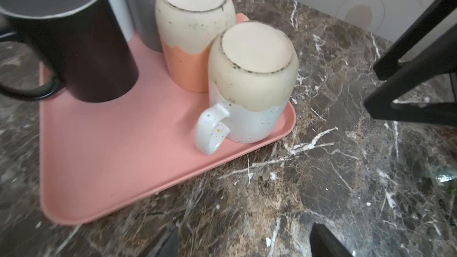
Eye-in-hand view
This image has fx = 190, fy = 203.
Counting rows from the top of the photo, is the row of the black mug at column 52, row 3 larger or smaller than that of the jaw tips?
Smaller

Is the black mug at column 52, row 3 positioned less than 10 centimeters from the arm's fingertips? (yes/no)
No

